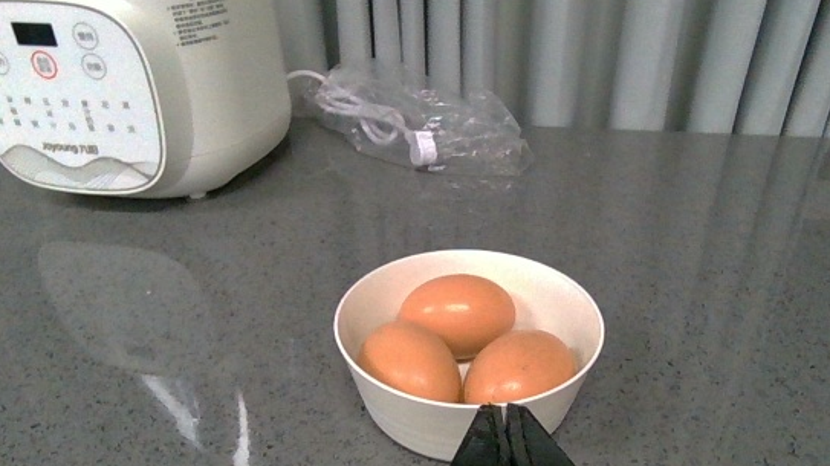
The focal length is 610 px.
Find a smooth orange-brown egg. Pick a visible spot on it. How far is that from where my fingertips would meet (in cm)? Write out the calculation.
Where the fingertips would meet: at (487, 423), depth ~ 10.0 cm
Smooth orange-brown egg: at (528, 362), depth ~ 24.6 cm
Forward = object depth - fingertip depth = 24.6 - 10.0 = 14.6 cm
Right of the fingertips ~ 2.8 cm
Down from the fingertips ~ 0.8 cm
Distance = sqrt(forward**2 + right**2 + down**2) = sqrt(14.6**2 + 2.8**2 + 0.8**2) = 14.9 cm
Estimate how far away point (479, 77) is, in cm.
64.6
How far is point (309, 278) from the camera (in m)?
0.385
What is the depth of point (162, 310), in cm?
35.5
